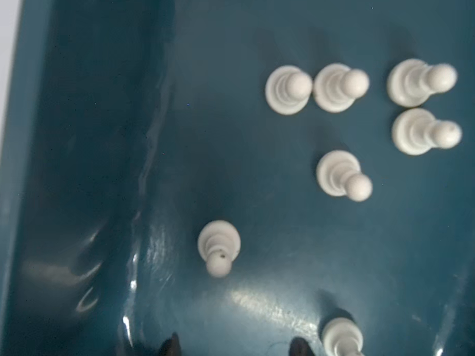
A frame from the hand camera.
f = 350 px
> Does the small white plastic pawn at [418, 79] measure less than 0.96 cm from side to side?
no
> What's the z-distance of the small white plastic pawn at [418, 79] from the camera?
Approximately 4.7 in.
